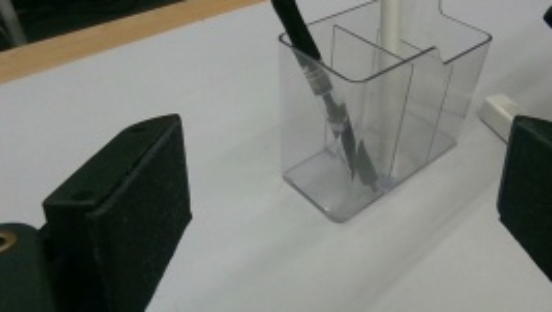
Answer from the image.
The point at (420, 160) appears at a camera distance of 29.4 centimetres.
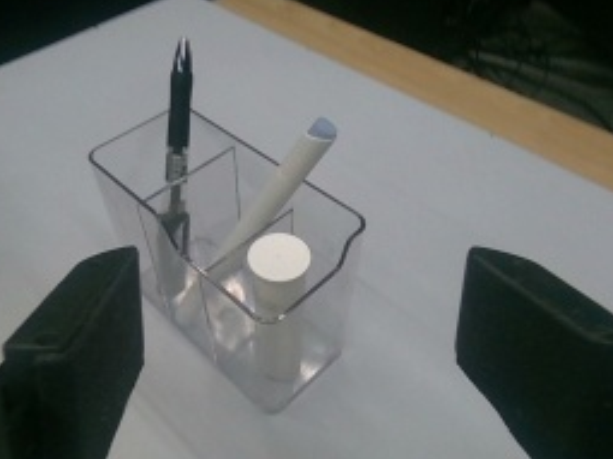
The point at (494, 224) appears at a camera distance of 36.7 centimetres.
